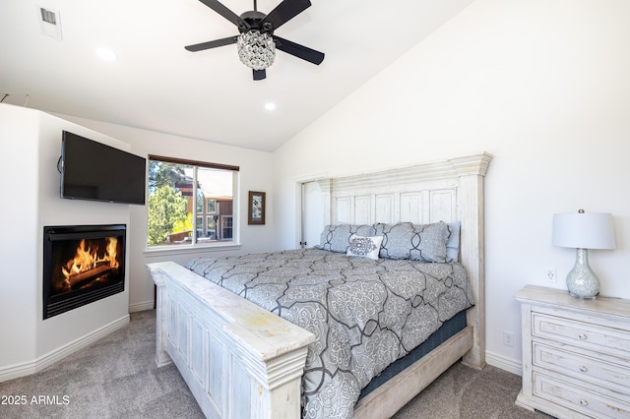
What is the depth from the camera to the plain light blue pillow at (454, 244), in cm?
257.2
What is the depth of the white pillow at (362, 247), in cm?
282.2
